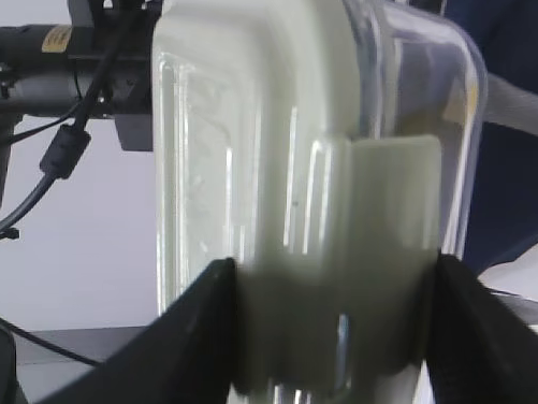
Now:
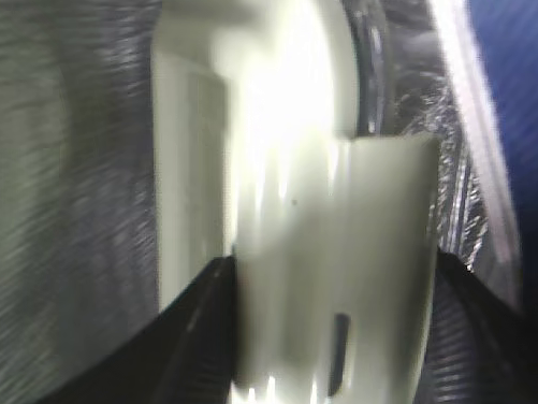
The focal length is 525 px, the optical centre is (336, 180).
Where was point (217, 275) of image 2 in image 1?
on the gripper
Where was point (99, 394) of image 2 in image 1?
on the gripper
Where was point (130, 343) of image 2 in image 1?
on the gripper
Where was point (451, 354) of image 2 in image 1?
on the gripper
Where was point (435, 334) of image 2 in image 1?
on the gripper
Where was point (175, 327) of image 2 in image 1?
on the gripper
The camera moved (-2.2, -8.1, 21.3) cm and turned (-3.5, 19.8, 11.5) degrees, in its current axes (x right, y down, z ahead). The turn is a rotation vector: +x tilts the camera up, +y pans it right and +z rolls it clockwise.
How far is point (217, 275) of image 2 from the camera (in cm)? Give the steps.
Match in image 1: it moves with the camera, so can't triangulate
Depth by eye ≈ 10.5 cm
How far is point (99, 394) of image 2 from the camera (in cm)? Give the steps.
Match in image 1: it moves with the camera, so can't triangulate
Depth by eye ≈ 6.9 cm
